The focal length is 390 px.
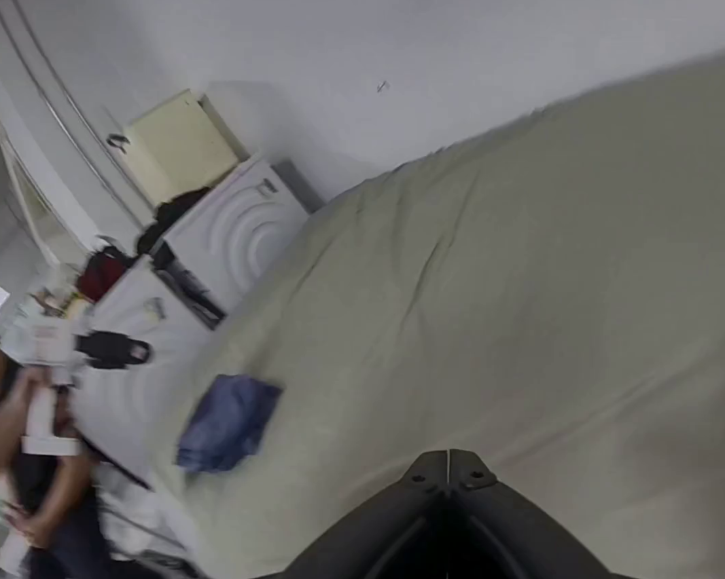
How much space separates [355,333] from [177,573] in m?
1.134

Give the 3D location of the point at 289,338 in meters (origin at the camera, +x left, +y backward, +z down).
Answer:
(0.142, -0.741, 0.093)

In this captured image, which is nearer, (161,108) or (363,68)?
(363,68)

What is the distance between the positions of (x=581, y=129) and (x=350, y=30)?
33.32 inches

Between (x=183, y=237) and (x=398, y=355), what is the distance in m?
1.092

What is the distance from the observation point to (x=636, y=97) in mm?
577

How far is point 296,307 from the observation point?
2.762ft

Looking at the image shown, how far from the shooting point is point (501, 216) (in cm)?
55.9

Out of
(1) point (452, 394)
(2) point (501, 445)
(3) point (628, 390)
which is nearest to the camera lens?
(3) point (628, 390)

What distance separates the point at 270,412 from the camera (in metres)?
0.581

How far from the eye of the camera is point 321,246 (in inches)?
42.34

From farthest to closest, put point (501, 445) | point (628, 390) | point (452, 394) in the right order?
point (452, 394)
point (501, 445)
point (628, 390)

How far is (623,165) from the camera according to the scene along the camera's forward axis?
43.9cm

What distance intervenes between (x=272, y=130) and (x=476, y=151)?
105.2 centimetres

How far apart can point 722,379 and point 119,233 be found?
2385mm

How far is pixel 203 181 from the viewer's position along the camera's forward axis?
159.1 centimetres

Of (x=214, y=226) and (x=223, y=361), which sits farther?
(x=214, y=226)

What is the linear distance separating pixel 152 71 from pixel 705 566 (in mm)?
2508

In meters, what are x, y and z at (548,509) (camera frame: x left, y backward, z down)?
(-0.123, -0.219, 0.157)

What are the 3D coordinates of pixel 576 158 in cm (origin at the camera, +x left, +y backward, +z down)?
(-34.3, -54.2, -22.2)

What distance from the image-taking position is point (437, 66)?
102.3 centimetres

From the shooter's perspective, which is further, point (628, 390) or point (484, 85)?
point (484, 85)

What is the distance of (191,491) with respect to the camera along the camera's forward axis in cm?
57.3
